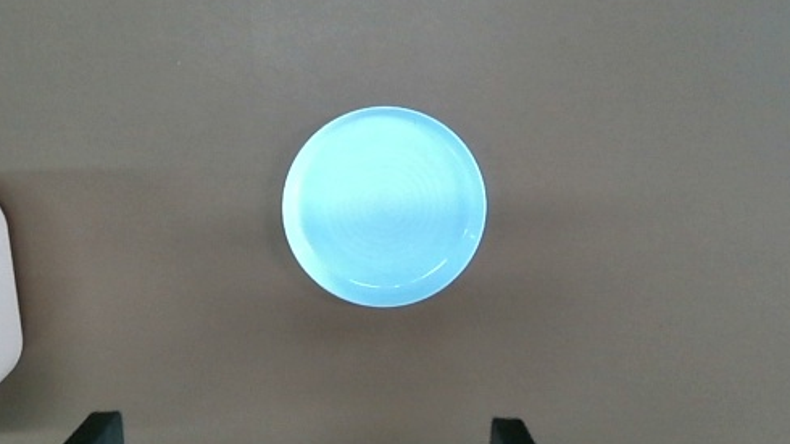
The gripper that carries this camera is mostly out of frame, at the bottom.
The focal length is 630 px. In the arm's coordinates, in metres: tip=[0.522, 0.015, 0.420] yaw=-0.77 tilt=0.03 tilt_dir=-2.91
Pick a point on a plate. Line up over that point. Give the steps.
Plate: at (384, 197)
Going straight down, the gripper lands at: (345, 204)
Error right in the picture: about 0.036 m
Error up in the picture: about 0.006 m
Picture right, in the arm's axes = (cos(yaw), sin(yaw)) = (cos(-0.77), sin(-0.77)) = (0.718, -0.696)
Picture up, in the arm's axes = (-sin(yaw), cos(yaw)) = (0.696, 0.718)
Move = error right * picture right + error up * picture up = 0.036 * (0.718, -0.696) + 0.006 * (0.696, 0.718) = (0.030, -0.021) m
Target = tip + move = (0.522, 0.015) + (0.030, -0.021) = (0.552, -0.006) m
Length of the move = sqrt(0.030^2 + (-0.021)^2) = 0.037 m
Already lined up (within 0.02 m)? 0.037 >= 0.02, so no
